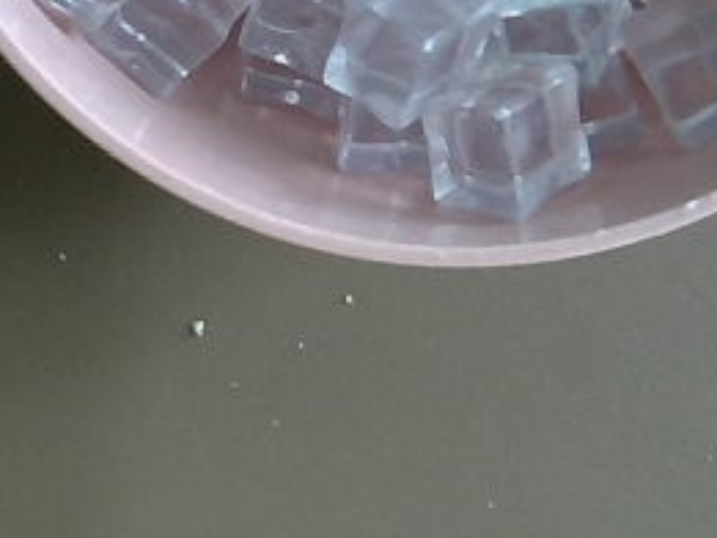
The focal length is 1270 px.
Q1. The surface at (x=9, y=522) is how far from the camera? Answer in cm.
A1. 31.5 centimeters, roughly.

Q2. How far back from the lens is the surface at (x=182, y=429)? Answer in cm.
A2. Its depth is about 31.6 centimeters.

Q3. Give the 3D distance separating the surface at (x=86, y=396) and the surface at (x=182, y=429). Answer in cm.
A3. My estimate is 2.5 centimeters.

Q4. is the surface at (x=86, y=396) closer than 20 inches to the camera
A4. yes

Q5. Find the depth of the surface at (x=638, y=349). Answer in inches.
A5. Close to 12.7 inches.

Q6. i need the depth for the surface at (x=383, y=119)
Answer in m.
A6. Maybe 0.241 meters.

